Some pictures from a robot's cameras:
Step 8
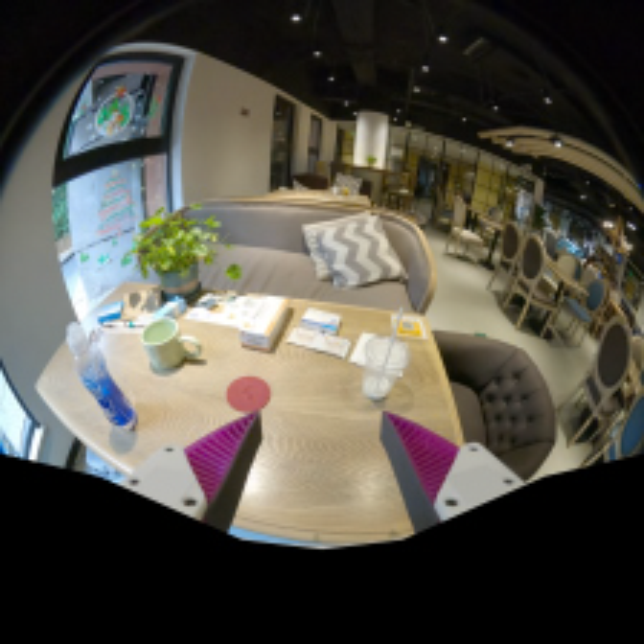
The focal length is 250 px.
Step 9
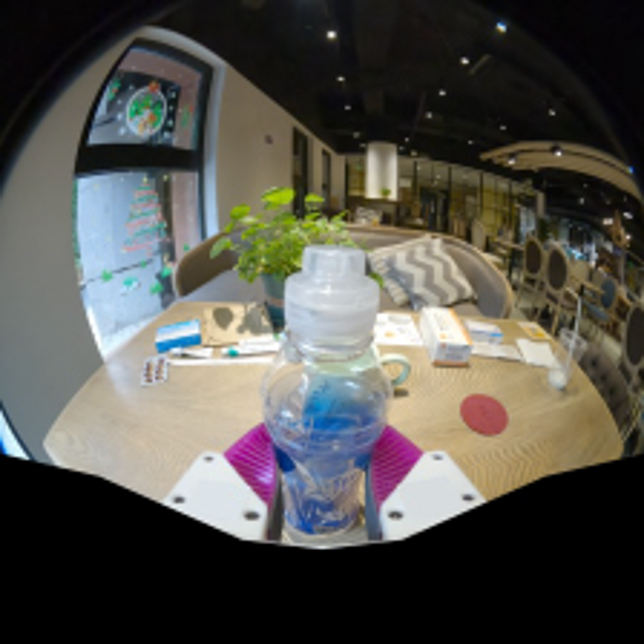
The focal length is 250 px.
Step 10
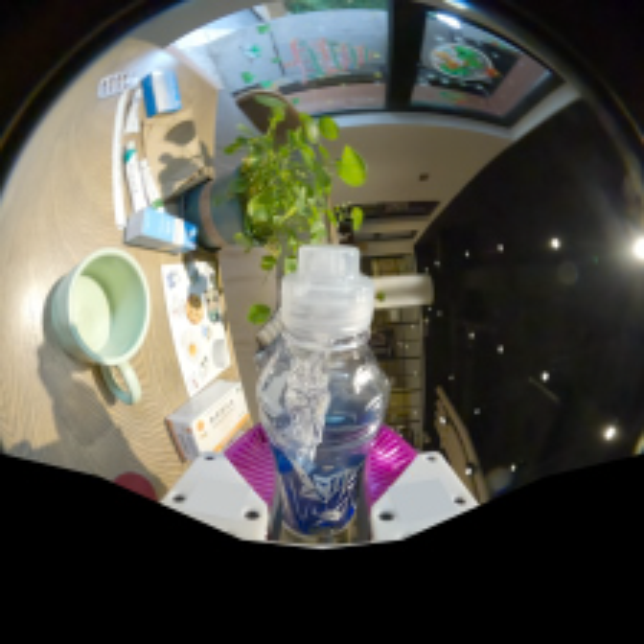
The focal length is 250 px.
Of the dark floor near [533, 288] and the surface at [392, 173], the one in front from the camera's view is the dark floor near [533, 288].
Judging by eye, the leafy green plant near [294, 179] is 32.1cm from the camera.
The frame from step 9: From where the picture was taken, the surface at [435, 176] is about 504.5cm away.
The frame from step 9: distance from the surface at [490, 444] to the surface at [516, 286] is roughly 450.5cm
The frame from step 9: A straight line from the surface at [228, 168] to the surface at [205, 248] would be 87.2cm long.
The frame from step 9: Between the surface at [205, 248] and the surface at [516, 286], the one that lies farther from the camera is the surface at [516, 286].
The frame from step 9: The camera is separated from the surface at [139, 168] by 87.4cm.
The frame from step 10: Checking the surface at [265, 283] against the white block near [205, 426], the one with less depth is the white block near [205, 426].
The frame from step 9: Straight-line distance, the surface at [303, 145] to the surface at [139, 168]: 353.8cm.
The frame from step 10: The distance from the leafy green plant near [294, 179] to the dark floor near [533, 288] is 243.2cm.
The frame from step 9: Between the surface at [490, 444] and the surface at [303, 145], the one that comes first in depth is the surface at [490, 444].
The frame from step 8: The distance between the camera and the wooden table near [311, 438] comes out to 41.0cm.
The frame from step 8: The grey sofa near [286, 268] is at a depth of 144.3cm.
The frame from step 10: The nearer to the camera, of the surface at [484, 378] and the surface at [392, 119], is the surface at [392, 119].
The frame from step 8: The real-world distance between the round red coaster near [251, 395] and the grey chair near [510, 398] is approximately 82.6cm.
